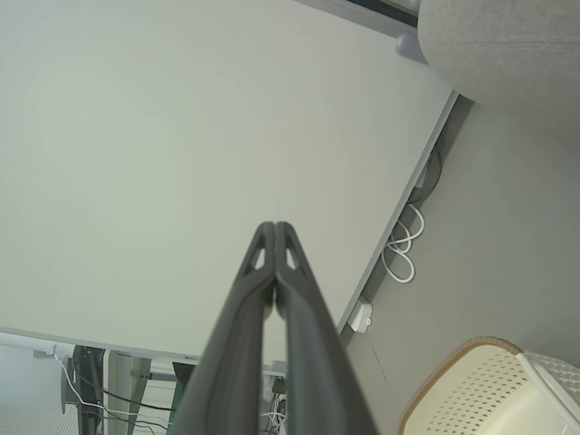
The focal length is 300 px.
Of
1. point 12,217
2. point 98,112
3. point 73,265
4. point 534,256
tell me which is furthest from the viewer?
point 73,265

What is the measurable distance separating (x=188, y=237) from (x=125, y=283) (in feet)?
0.730

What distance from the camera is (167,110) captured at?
0.586 metres

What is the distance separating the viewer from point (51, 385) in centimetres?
96.2

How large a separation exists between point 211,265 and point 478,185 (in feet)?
2.126

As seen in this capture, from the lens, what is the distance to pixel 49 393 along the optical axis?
978 mm

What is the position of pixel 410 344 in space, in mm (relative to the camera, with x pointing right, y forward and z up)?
(292, 726, -310)

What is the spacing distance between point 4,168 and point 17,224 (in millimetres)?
137

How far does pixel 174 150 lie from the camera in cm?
62.3

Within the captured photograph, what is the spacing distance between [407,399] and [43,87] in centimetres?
102.5

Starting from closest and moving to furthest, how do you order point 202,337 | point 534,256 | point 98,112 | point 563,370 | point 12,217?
point 563,370 → point 534,256 → point 98,112 → point 12,217 → point 202,337

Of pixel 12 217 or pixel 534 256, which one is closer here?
pixel 534 256

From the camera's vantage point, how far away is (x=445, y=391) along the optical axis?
1.500 feet

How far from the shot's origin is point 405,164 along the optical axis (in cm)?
71.2

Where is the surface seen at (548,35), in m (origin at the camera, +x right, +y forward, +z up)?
(0.166, 0.185, 0.117)

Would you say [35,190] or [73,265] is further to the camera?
[73,265]

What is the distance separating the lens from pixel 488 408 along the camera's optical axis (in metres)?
0.476

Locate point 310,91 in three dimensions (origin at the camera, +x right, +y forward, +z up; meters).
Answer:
(0.042, 0.610, 0.261)

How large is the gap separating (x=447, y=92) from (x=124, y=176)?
28.86 inches

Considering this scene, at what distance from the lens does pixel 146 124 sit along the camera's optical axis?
59.1 centimetres

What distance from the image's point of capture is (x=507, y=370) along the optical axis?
42.4 cm

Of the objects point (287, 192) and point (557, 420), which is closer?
point (557, 420)

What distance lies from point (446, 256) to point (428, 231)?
89mm
